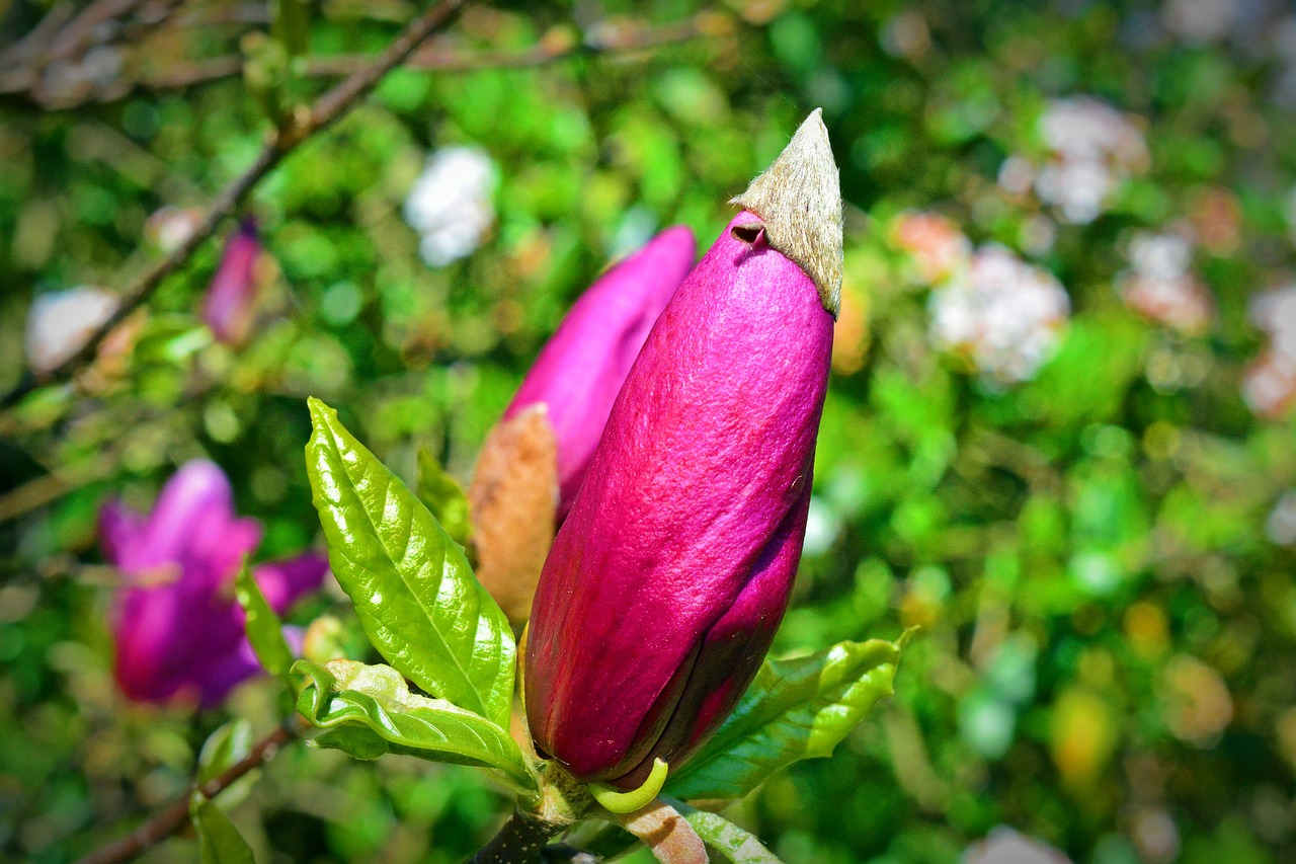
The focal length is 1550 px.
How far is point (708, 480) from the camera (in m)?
0.17
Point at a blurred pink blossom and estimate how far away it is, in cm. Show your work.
Pixel: (189, 587)
Opposite edges: (176, 697), (205, 461)
Size in the image = √((205 − 176)² + (697 − 461)²) = 238 px
Real size ≈ 5.2 cm
Depth = focal length × real size ÷ size in the image = 1550 × 5.2 ÷ 238 = 33.9 cm
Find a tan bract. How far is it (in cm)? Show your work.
Pixel: (514, 508)
Opposite edges: (509, 620), (525, 410)
Size in the image = √((525 − 509)² + (620 − 410)²) = 211 px
Real size ≈ 2.9 cm
Depth = focal length × real size ÷ size in the image = 1550 × 2.9 ÷ 211 = 21.3 cm
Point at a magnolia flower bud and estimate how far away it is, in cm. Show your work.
Pixel: (697, 490)
Opposite edges: (592, 776), (820, 123)
Size in the image = √((820 − 592)² + (776 − 123)²) = 692 px
Real size ≈ 7.7 cm
Depth = focal length × real size ÷ size in the image = 1550 × 7.7 ÷ 692 = 17.2 cm
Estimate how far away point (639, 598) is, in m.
0.17
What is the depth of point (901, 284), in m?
0.46
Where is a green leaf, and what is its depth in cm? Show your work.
Pixel: (407, 577)
Opposite edges: (309, 401), (505, 725)
Size in the image = √((505 − 309)² + (725 − 401)²) = 379 px
Real size ≈ 4.5 cm
Depth = focal length × real size ÷ size in the image = 1550 × 4.5 ÷ 379 = 18.4 cm
